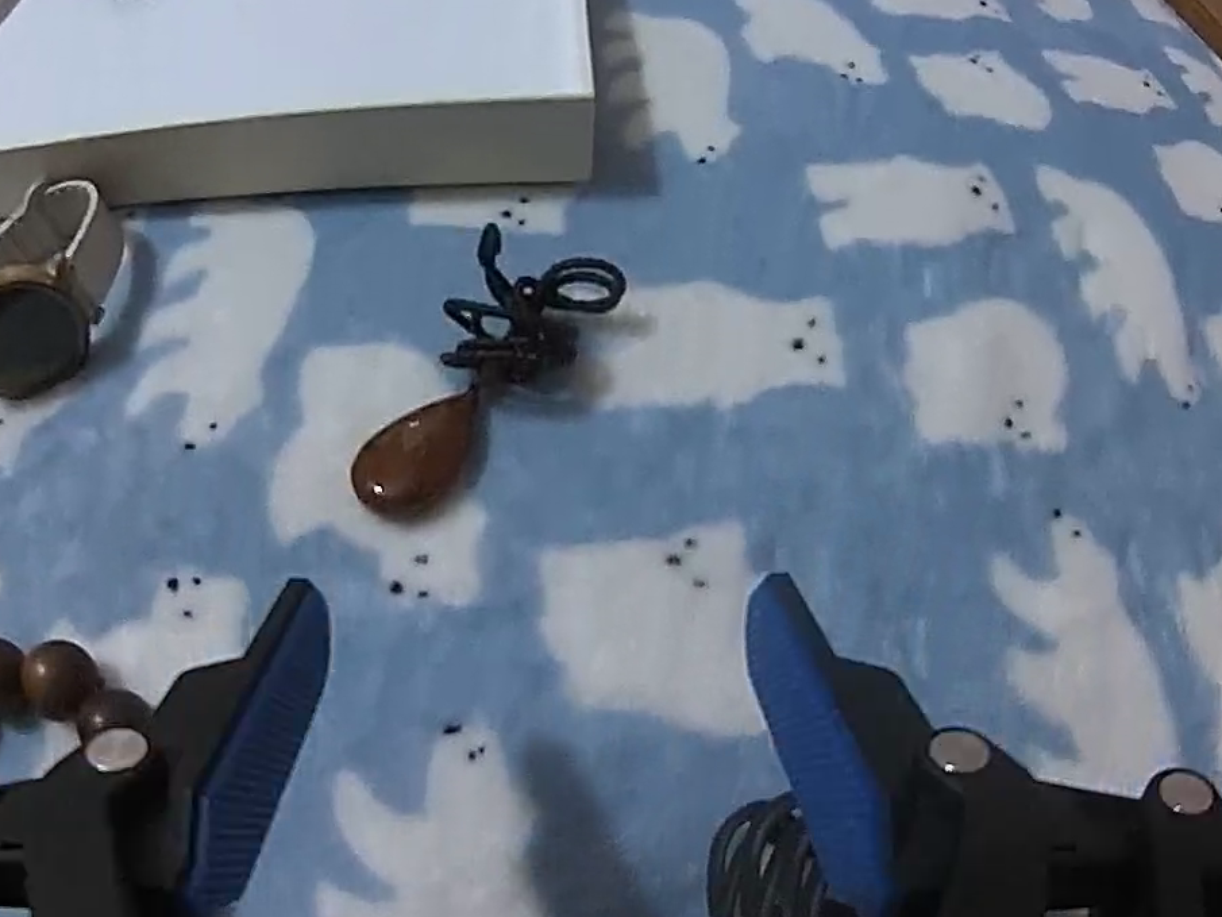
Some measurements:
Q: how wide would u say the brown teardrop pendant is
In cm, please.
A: around 2.3 cm
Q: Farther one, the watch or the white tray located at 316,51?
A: the white tray
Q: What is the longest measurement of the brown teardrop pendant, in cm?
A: around 3.2 cm
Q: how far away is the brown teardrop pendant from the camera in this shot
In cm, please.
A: around 19.2 cm
